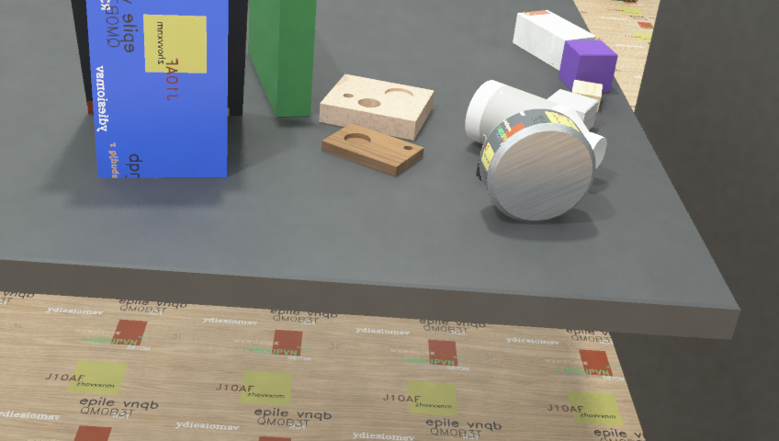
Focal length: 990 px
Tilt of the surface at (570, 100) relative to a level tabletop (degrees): 0
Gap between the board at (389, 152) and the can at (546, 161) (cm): 7.6
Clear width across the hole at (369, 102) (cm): 2.1
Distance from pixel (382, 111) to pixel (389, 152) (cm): 6.2
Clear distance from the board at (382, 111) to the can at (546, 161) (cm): 11.7
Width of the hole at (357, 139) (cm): 2.3
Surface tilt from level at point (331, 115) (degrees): 90
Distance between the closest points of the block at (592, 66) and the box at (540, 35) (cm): 1.5
